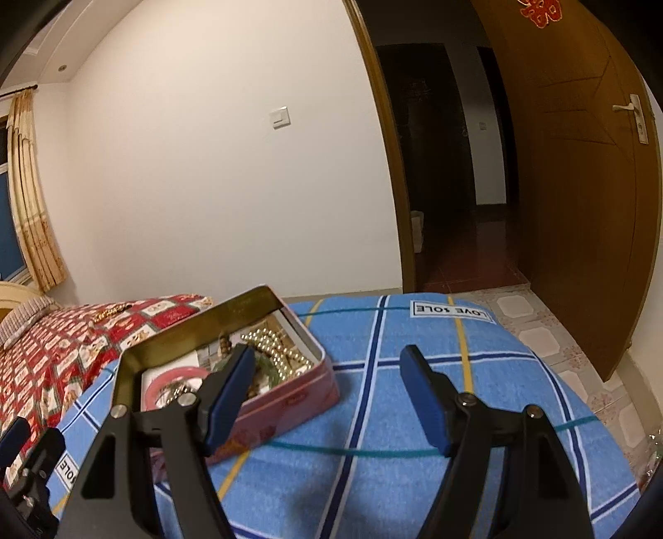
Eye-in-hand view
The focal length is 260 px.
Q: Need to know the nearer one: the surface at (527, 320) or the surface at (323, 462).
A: surface at (323, 462)
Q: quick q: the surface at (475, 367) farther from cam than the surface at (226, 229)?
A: No.
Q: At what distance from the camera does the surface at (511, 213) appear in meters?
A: 2.332
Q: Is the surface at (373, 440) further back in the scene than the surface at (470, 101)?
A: No.
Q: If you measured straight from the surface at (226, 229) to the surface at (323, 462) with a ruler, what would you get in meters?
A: 1.339
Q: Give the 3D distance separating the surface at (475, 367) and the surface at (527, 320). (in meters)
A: 1.170
